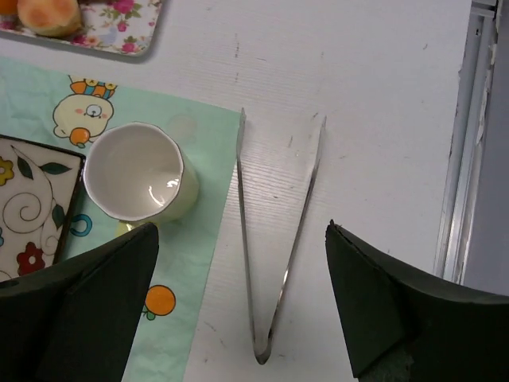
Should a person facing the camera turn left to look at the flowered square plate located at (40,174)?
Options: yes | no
no
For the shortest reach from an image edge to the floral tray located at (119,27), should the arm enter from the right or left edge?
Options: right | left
left
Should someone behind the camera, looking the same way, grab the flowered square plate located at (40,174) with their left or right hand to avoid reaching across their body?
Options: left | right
left
